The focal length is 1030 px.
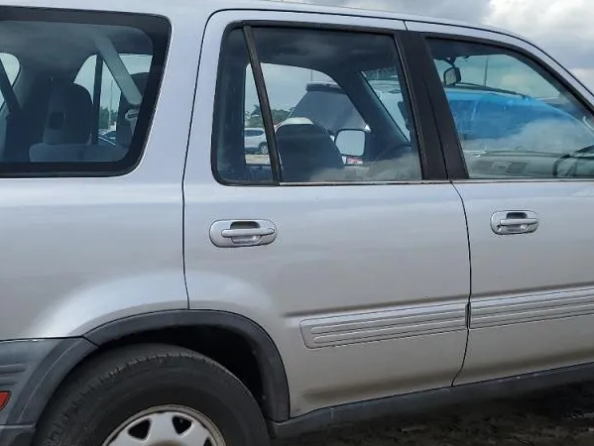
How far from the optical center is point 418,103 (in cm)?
383

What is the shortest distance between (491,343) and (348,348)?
0.66 m

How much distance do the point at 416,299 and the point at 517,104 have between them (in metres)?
1.00

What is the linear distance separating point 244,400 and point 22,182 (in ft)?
3.15

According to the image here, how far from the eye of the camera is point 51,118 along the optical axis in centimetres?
305

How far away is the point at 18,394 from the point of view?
285cm

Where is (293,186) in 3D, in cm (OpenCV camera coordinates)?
(-1, -12, 340)

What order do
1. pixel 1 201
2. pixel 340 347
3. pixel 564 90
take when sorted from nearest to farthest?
pixel 1 201 → pixel 340 347 → pixel 564 90

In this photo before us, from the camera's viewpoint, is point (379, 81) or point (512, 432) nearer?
point (379, 81)

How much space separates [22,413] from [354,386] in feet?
3.96

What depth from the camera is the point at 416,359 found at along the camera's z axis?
3.66m

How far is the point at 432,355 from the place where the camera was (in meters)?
3.70

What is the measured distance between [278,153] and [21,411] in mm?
1186

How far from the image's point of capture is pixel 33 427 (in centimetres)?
288

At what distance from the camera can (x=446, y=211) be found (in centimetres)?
368

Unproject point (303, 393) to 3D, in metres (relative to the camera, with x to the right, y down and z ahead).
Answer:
(0.02, 0.58, 3.45)

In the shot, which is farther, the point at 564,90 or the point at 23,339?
the point at 564,90

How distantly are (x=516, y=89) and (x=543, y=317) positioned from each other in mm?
916

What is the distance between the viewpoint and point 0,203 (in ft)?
9.32

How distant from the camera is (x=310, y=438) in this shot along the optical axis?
15.7 ft

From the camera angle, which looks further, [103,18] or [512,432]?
[512,432]

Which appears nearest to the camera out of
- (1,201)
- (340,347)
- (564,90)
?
(1,201)

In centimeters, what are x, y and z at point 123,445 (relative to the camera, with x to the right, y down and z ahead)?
(-52, 67, 304)
